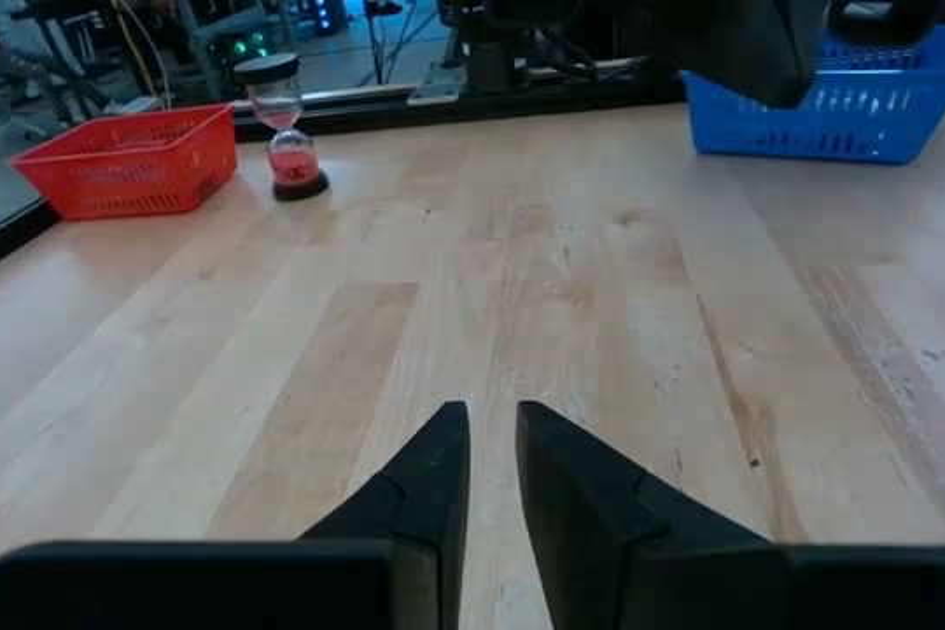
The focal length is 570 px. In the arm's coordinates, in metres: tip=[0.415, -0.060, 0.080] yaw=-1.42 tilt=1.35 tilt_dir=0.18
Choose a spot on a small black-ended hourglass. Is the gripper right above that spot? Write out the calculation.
Small black-ended hourglass: at (265, 72)
Spot straight below the gripper: below the image
Offset right in the image ≈ -0.127 m
Offset up in the image ≈ 0.344 m
Image right, in the arm's axes = (cos(yaw), sin(yaw)) = (cos(-1.42), sin(-1.42)) = (0.150, -0.989)
Image up, in the arm's axes = (-sin(yaw), cos(yaw)) = (0.989, 0.150)
Move = offset right * image right + offset up * image up = -0.127 * (0.150, -0.989) + 0.344 * (0.989, 0.150) = (0.321, 0.177) m
New position = tip + move = (0.415, -0.060) + (0.321, 0.177) = (0.736, 0.117) m
Length of the move = sqrt(0.321^2 + 0.177^2) = 0.367 m
Lined up (within 0.02 m)? 0.367 >= 0.02, so no
